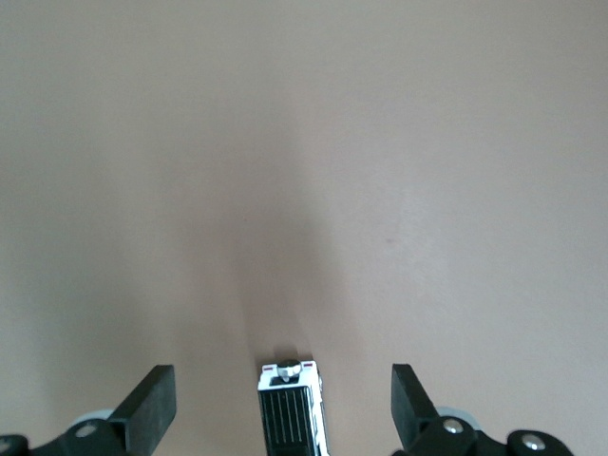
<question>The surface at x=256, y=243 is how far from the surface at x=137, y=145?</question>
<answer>14.9 centimetres</answer>
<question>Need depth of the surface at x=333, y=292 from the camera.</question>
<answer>33.7 centimetres</answer>
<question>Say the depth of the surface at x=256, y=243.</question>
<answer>34.3 centimetres</answer>
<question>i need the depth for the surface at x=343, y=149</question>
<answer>33.5 centimetres</answer>
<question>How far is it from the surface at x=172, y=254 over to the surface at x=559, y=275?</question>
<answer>35.1 centimetres</answer>
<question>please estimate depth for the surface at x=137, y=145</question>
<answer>35.1 centimetres</answer>
